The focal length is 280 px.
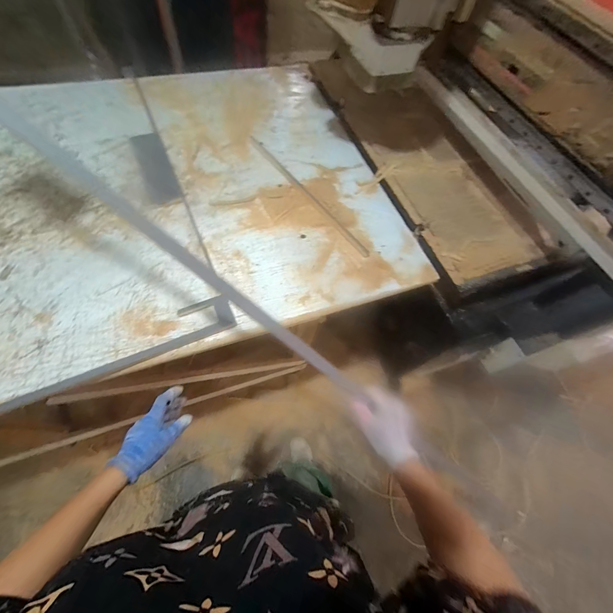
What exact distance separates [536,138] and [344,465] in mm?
1365

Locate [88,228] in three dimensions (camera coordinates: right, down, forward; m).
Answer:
(-0.628, -0.225, 0.816)

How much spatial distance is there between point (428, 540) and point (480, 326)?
68.1cm

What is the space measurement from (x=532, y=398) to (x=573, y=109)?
4.385ft

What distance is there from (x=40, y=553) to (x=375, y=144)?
4.186 ft

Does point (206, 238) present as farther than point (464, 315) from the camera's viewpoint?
No

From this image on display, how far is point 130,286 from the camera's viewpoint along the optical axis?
74.3 cm

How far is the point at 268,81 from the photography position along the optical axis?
4.032 feet

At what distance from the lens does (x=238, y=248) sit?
0.81m

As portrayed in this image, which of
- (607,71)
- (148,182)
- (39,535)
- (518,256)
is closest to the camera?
(39,535)

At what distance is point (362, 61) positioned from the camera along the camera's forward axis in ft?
2.68

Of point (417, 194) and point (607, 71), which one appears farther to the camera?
point (417, 194)

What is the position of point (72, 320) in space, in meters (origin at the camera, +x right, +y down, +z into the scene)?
(-0.570, 0.033, 0.692)

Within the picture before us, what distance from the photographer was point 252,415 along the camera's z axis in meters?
1.39

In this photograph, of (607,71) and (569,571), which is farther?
(569,571)

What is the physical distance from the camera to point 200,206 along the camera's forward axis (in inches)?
34.95

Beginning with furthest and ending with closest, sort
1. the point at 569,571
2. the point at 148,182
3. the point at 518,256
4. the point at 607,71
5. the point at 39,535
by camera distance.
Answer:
the point at 569,571, the point at 148,182, the point at 518,256, the point at 607,71, the point at 39,535

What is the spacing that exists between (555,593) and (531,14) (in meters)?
2.11

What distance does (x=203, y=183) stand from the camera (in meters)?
0.93

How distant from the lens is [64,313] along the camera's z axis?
703 mm

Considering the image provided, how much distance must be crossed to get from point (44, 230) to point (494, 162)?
140.4 centimetres

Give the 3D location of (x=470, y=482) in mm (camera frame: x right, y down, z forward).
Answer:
(735, 788, 1269)

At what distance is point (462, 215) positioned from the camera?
92.1cm
